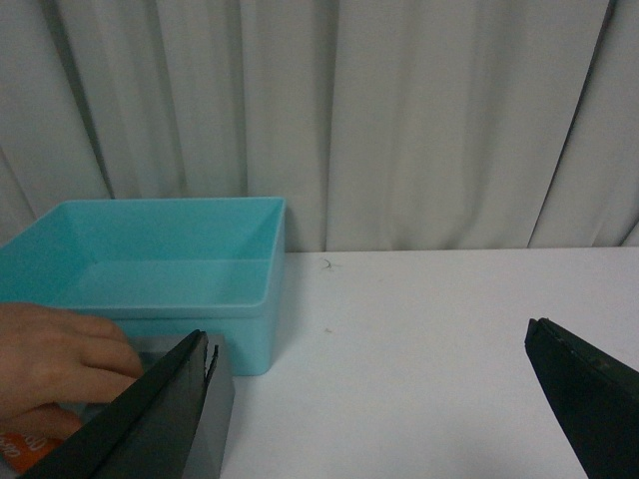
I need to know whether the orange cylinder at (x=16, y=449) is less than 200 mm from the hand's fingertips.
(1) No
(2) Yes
(1) No
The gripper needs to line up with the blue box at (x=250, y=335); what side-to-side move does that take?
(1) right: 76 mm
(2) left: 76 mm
(2) left: 76 mm
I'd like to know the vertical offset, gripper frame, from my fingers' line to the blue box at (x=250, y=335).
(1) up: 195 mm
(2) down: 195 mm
(2) down: 195 mm
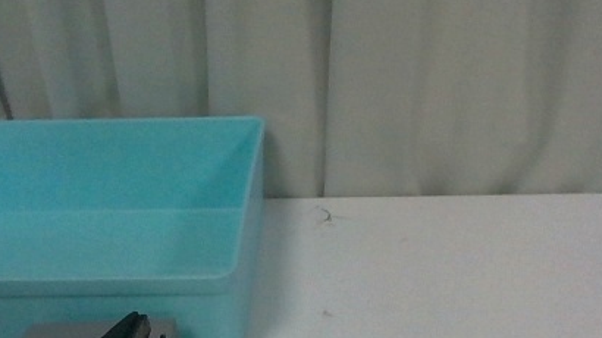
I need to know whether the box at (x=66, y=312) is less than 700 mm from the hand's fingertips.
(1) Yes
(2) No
(1) Yes
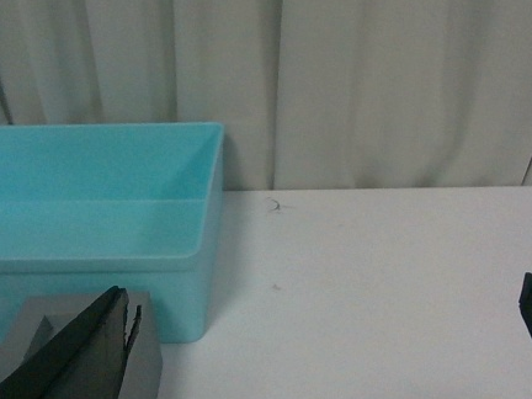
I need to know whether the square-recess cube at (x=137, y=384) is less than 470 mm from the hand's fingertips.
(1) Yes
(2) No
(1) Yes
